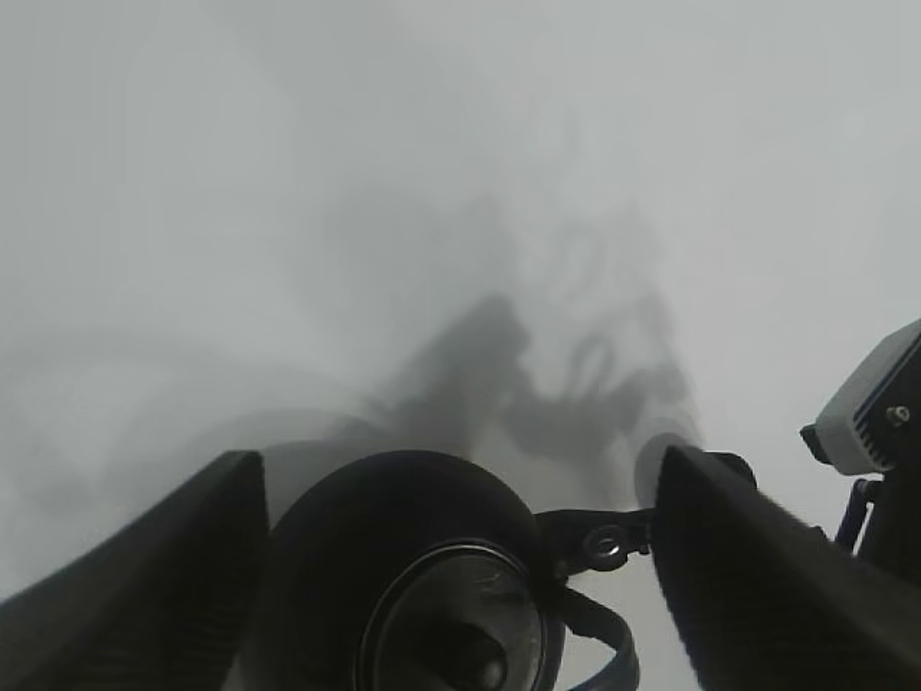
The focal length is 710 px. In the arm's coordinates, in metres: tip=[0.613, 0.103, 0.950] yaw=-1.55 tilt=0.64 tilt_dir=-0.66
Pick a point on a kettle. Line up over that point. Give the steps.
Kettle: pixel (419, 577)
Spot straight below the gripper: (235, 433)
Error right in the picture: about 0.051 m
Error up in the picture: about -0.046 m
Picture right, in the arm's axes = (cos(yaw), sin(yaw)) = (cos(-1.55), sin(-1.55)) = (0.021, -1.000)
Picture up, in the arm's axes = (-sin(yaw), cos(yaw)) = (1.000, 0.021)
Move = error right * picture right + error up * picture up = 0.051 * (0.021, -1.000) + (-0.046) * (1.000, 0.021) = (-0.045, -0.052) m
New position = tip + move = (0.613, 0.103) + (-0.045, -0.052) = (0.568, 0.051) m
Distance to move = sqrt((-0.045)^2 + (-0.052)^2) = 0.069 m
Already lined up (within 0.02 m)? 0.069 >= 0.02, so no
